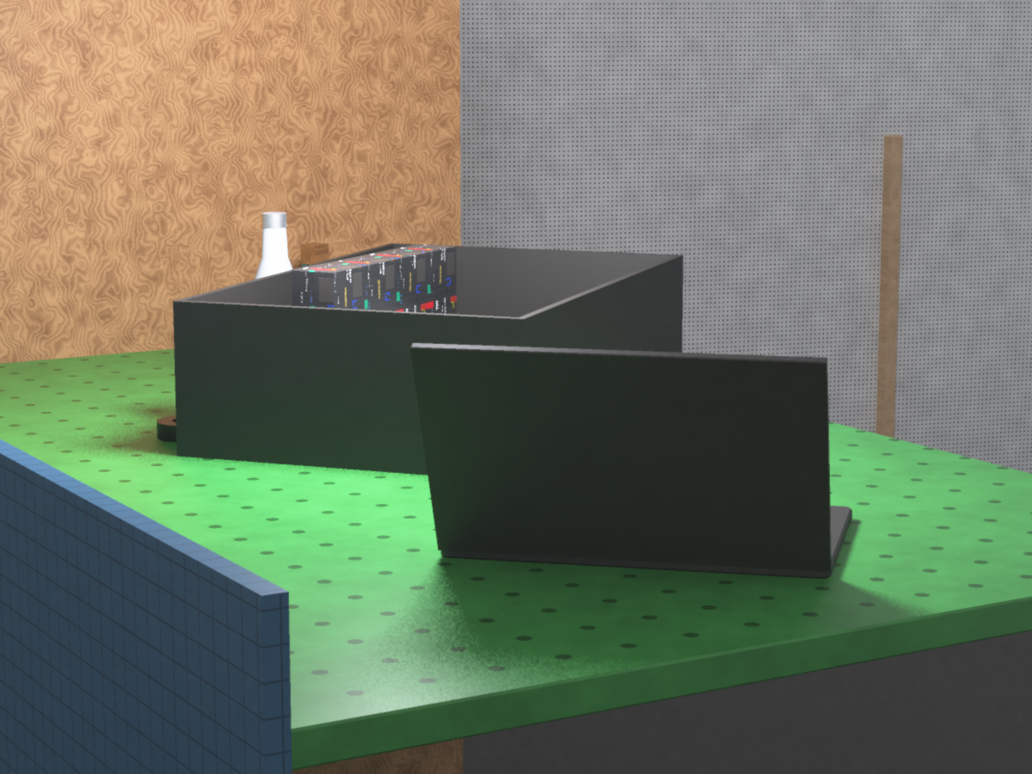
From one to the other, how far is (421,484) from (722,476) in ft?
1.62

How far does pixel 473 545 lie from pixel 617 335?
2.139 ft

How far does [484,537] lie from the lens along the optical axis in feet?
6.61

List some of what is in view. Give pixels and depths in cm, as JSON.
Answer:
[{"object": "cube", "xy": [314, 253], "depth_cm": 319.6}]

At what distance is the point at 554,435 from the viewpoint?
1937mm

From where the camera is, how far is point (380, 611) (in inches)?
73.32

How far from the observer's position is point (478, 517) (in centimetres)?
200.3

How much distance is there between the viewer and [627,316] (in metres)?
2.66

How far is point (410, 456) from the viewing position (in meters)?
2.38

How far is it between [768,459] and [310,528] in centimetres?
47.7

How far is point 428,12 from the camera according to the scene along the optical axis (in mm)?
3344

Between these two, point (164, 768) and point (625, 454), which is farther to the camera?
point (625, 454)

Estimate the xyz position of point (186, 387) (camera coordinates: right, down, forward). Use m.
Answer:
(-0.356, 0.000, 2.461)

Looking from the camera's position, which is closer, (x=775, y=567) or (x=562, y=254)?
(x=775, y=567)

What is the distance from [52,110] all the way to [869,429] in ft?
9.38

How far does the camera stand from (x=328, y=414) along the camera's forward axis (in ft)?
7.90

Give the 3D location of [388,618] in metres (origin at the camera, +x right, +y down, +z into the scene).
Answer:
(-0.103, 0.187, 1.839)

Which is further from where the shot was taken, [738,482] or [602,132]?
[602,132]
